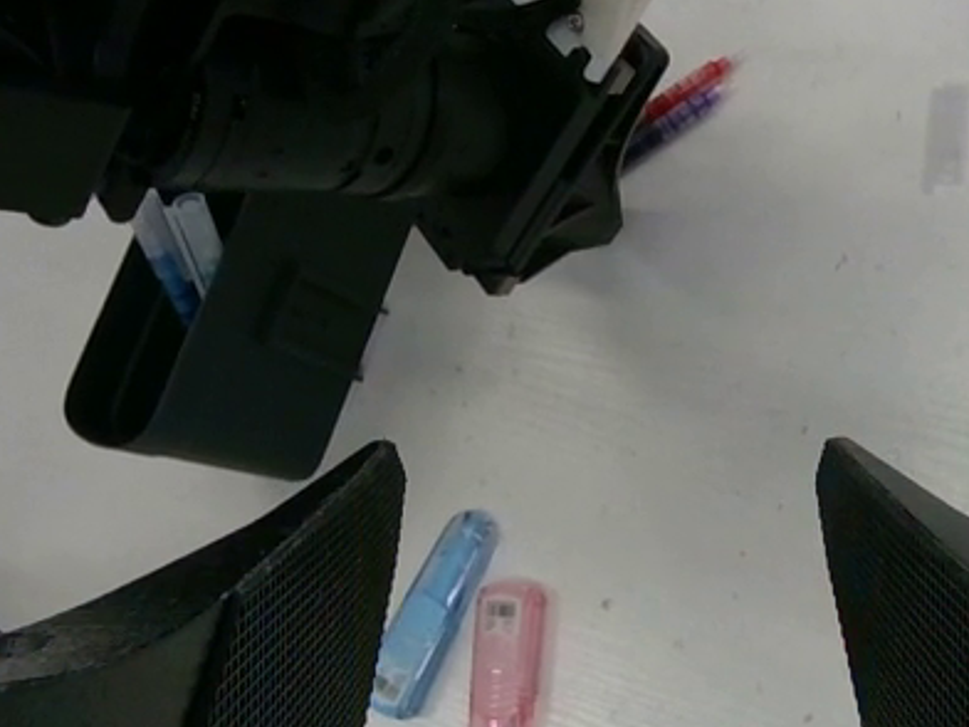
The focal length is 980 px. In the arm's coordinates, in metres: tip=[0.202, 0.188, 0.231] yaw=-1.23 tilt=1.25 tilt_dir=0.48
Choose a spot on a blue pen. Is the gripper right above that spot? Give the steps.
Blue pen: at (421, 631)
Where the gripper would land: (853, 573)
Offset right in the image ≈ -0.169 m
Offset up in the image ≈ -0.018 m
Image right, in the arm's axes = (cos(yaw), sin(yaw)) = (cos(-1.23), sin(-1.23)) = (0.334, -0.942)
Image up, in the arm's axes = (-sin(yaw), cos(yaw)) = (0.942, 0.334)
Move = offset right × image right + offset up × image up = -0.169 × (0.334, -0.942) + (-0.018) × (0.942, 0.334) = (-0.073, 0.153) m
New position = tip + move = (0.202, 0.188) + (-0.073, 0.153) = (0.129, 0.341) m
Length of the move = √((-0.073)² + 0.153²) = 0.170 m
Lined up (within 0.02 m)? 0.170 ≥ 0.02, so no
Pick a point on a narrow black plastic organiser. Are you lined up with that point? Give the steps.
Narrow black plastic organiser: at (241, 391)
Where the gripper would land: (853, 573)
Offset right in the image ≈ -0.223 m
Offset up in the image ≈ 0.072 m
Image right, in the arm's axes = (cos(yaw), sin(yaw)) = (cos(-1.23), sin(-1.23)) = (0.334, -0.942)
Image up, in the arm's axes = (-sin(yaw), cos(yaw)) = (0.942, 0.334)
Move = offset right × image right + offset up × image up = -0.223 × (0.334, -0.942) + 0.072 × (0.942, 0.334) = (-0.007, 0.234) m
New position = tip + move = (0.202, 0.188) + (-0.007, 0.234) = (0.195, 0.422) m
Length of the move = √((-0.007)² + 0.234²) = 0.234 m
Lined up (within 0.02 m)? 0.234 ≥ 0.02, so no
